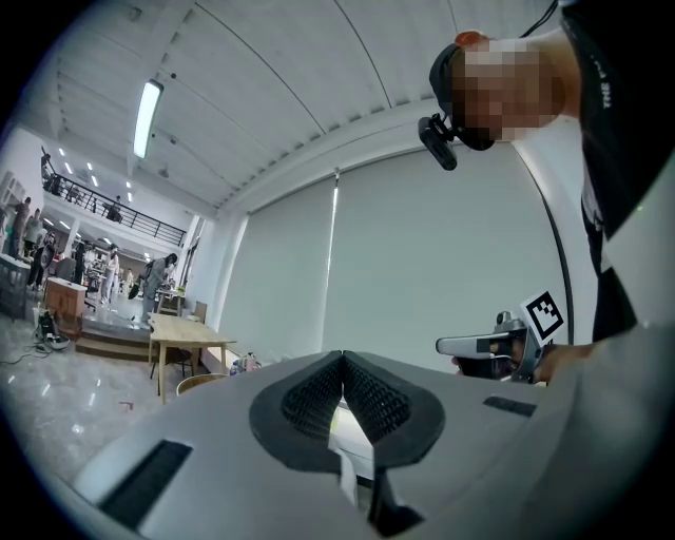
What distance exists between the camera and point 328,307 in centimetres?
120.5

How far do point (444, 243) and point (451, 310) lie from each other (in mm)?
425

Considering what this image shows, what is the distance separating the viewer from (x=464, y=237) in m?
0.85

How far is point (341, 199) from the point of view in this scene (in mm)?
1439

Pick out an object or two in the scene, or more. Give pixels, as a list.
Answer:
- wooden table (186, 336)

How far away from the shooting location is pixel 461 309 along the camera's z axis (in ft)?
2.56

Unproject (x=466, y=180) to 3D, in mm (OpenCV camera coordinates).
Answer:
(934, -668, 908)

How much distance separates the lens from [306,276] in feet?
4.64

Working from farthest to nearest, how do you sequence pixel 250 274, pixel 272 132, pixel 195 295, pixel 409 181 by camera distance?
pixel 195 295, pixel 250 274, pixel 272 132, pixel 409 181

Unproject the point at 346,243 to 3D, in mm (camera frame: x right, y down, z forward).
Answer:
(47, -225, 1282)

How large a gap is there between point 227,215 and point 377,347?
3.16 meters

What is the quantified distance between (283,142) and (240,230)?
1.48 meters

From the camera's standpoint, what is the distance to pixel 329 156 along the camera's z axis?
4.797ft

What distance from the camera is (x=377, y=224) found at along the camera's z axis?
1.19 metres

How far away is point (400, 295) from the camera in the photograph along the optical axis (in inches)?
38.45

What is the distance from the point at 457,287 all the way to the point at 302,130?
2008 millimetres

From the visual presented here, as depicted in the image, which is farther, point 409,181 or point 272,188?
point 272,188

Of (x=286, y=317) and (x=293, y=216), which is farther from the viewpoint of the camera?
(x=293, y=216)
